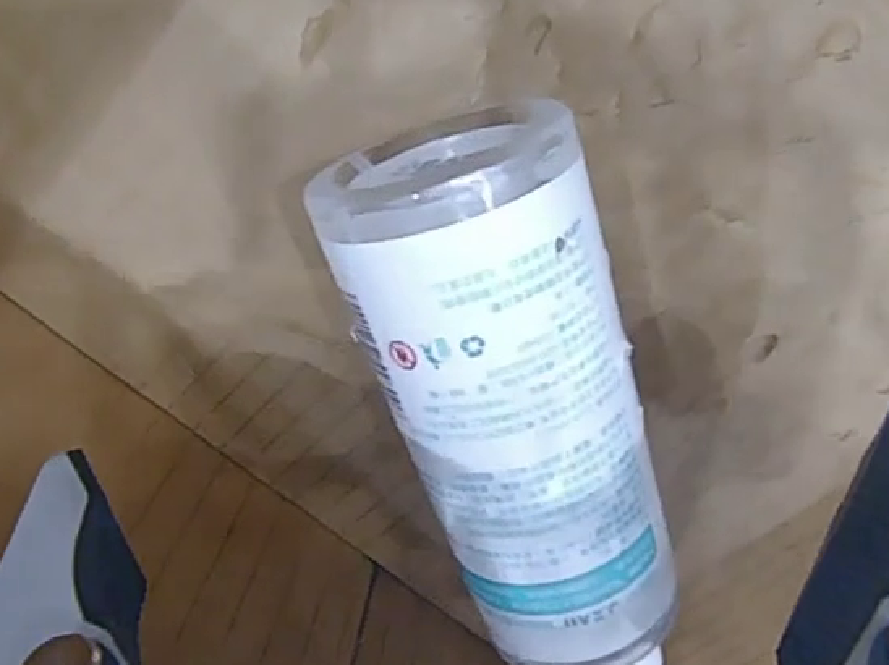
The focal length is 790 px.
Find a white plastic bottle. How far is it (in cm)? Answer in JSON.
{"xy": [462, 238], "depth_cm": 10.2}
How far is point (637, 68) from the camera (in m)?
0.12
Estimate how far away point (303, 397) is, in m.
0.16
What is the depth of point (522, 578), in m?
0.13
